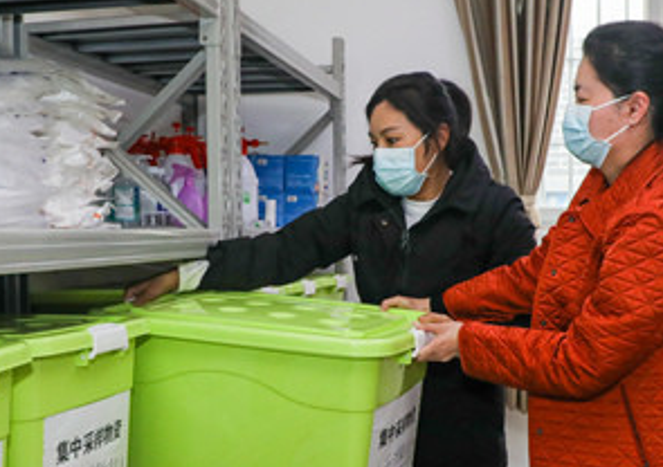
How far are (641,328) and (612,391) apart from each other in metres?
0.15

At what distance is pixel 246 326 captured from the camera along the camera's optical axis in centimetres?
147

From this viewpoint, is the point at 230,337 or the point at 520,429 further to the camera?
the point at 520,429

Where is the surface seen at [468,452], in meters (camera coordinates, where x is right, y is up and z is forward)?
(0.27, -0.44, 2.04)

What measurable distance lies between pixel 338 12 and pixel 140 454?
2613 millimetres

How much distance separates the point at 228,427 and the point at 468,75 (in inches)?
103

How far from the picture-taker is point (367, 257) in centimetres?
221

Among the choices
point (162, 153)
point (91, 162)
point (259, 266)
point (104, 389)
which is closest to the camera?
point (104, 389)

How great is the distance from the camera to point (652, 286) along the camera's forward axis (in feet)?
5.11

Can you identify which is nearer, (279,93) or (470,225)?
(470,225)

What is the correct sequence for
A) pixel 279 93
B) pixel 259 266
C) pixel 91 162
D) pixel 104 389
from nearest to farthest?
pixel 104 389 < pixel 91 162 < pixel 259 266 < pixel 279 93

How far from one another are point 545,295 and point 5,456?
973 mm

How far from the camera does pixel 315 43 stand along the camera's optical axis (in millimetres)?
3871

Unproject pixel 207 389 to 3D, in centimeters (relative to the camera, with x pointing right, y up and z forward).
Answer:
(-18, -23, 151)

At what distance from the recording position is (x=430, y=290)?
6.98ft

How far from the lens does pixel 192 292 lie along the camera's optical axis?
6.23 feet

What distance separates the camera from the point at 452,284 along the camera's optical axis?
2.14 metres

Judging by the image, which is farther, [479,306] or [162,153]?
[162,153]

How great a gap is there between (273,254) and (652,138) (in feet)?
2.48

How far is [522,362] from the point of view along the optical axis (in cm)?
169

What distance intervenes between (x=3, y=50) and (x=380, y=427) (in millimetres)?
1310

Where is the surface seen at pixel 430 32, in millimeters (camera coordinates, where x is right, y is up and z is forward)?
(373, 760, 3863)

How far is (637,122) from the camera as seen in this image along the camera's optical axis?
1702 mm
